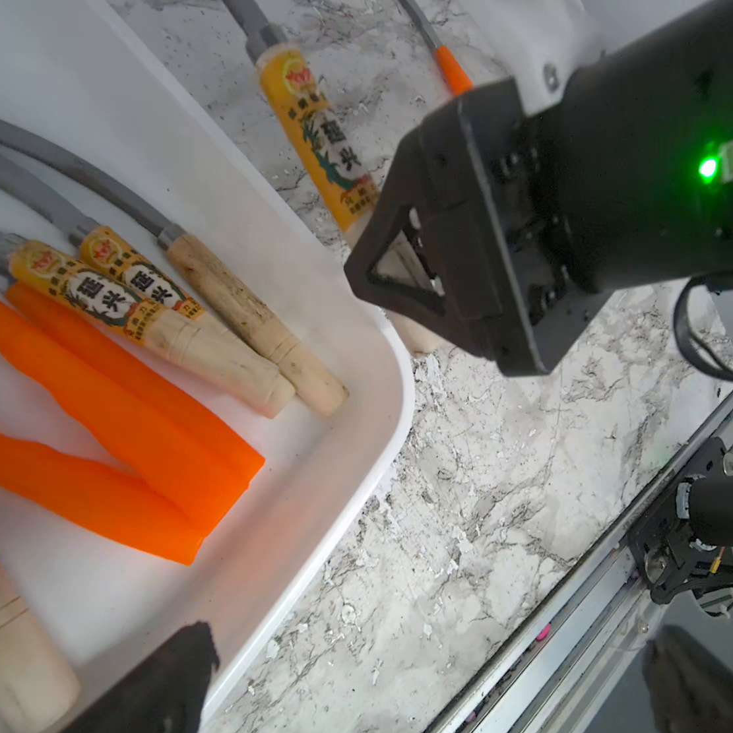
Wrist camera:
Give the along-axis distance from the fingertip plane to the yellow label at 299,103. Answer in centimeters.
13.7

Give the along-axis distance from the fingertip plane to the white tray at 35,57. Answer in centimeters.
24.1

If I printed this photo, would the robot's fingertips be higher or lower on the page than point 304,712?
higher

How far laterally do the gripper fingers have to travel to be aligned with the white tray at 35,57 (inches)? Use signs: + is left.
8.6

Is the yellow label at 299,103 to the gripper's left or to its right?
left

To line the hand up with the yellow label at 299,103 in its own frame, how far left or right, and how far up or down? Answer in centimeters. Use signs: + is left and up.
[4.6, 10.4]

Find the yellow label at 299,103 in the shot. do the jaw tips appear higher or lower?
lower

